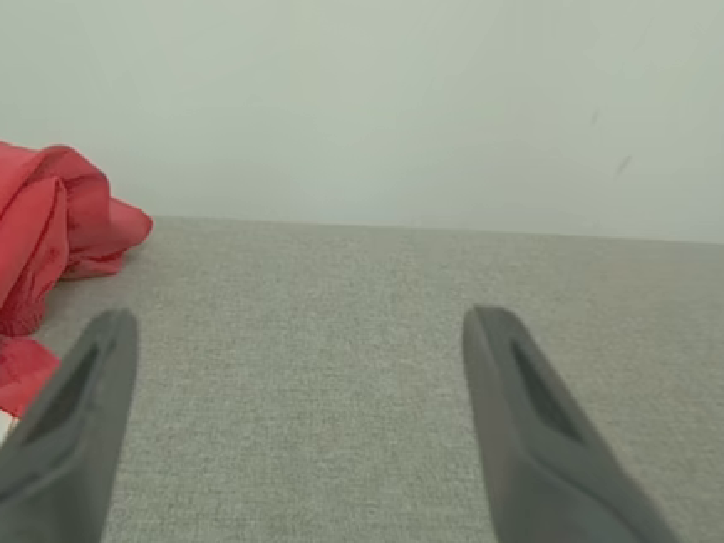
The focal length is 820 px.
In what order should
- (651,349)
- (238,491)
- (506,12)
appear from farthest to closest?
(506,12) > (651,349) > (238,491)

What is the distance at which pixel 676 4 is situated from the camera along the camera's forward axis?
619 millimetres

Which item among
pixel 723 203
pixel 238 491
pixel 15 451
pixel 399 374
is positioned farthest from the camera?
pixel 723 203

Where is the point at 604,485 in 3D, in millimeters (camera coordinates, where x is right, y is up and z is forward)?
(24, -21, 80)

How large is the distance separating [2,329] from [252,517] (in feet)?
0.471

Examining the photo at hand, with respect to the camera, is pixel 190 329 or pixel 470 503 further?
pixel 190 329

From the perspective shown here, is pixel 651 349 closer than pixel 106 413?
No

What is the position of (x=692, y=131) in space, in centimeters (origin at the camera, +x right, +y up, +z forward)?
(25.9, 10.9, 66.1)

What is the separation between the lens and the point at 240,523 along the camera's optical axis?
0.261 m

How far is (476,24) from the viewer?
0.613 metres

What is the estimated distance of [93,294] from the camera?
38.3cm

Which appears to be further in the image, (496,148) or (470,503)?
(496,148)

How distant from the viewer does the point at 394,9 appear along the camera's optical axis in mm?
602

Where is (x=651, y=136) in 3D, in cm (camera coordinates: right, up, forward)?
(22.6, 10.5, 65.9)

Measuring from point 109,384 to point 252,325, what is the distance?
27.6 cm

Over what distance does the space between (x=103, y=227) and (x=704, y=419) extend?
276 millimetres

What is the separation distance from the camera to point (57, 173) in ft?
1.135

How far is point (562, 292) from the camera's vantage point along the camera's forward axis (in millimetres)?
427

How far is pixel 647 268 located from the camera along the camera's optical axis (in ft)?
1.521

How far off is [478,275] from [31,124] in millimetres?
380

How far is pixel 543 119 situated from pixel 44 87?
1.255ft

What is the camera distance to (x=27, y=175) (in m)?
0.327

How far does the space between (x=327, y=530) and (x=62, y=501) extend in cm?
19.5
